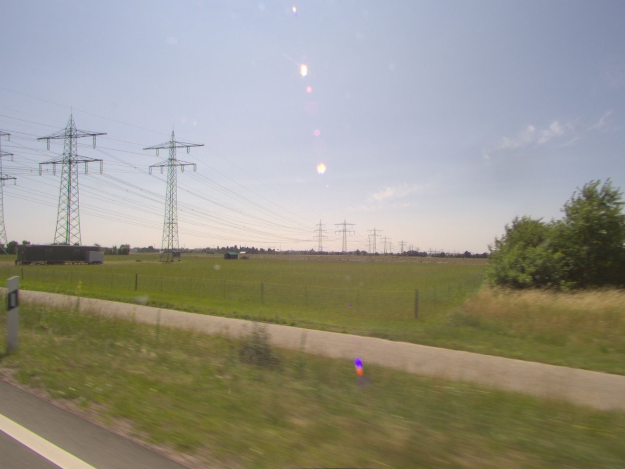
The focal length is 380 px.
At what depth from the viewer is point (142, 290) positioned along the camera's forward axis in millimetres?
23833

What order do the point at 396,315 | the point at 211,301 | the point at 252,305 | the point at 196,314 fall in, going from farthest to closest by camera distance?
1. the point at 211,301
2. the point at 252,305
3. the point at 196,314
4. the point at 396,315

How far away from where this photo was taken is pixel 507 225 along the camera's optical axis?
24.2m

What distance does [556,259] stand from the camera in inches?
733

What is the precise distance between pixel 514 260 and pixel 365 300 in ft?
28.0

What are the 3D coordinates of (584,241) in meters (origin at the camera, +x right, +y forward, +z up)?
(14.56, 19.72, -0.36)

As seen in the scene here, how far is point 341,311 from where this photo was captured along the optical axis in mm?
16477

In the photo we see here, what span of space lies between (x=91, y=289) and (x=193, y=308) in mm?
10616

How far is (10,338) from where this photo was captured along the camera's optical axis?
577 cm

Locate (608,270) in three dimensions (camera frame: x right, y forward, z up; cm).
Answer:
(1553, 1924, -180)

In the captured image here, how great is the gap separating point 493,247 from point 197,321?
18.2 metres

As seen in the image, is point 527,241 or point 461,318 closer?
point 461,318

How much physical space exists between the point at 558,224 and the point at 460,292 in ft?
22.1

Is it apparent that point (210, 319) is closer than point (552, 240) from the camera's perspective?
Yes

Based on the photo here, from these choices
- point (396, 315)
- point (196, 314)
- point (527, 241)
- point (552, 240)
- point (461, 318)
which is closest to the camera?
point (461, 318)

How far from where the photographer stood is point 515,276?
61.2 feet

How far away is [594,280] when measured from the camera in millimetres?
20099

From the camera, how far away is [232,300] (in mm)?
19354

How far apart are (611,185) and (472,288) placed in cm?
905

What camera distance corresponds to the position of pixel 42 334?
279 inches

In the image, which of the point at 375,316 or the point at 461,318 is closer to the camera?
the point at 461,318

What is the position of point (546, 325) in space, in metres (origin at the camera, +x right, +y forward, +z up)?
(7.45, 11.76, -2.78)

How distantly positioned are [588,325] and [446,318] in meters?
4.65
